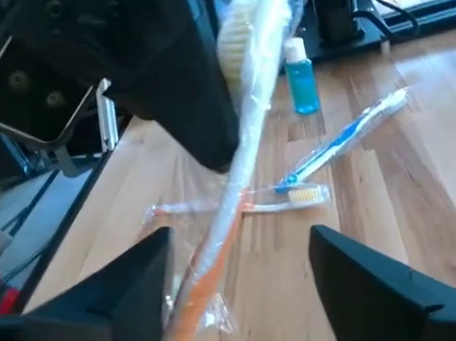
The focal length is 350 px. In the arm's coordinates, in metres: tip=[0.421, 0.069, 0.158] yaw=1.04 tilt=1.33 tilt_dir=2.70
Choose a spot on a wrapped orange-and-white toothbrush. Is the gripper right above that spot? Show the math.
Wrapped orange-and-white toothbrush: pixel (229, 189)
Going straight down, the gripper lands at: (248, 236)
Offset right in the image ≈ 0.001 m
Offset up in the image ≈ -0.004 m
Image right, in the arm's axes = (cos(yaw), sin(yaw)) = (cos(1.04), sin(1.04)) = (0.506, 0.862)
Image up, in the arm's axes = (-sin(yaw), cos(yaw)) = (-0.862, 0.506)
Move = offset right × image right + offset up × image up = 0.001 × (0.506, 0.862) + (-0.004) × (-0.862, 0.506) = (0.004, -0.001) m
New position = tip + move = (0.421, 0.069) + (0.004, -0.001) = (0.425, 0.068) m
Length of the move = √(0.004² + (-0.001)²) = 0.004 m
Lined up (within 0.02 m)? 0.004 < 0.02, so yes
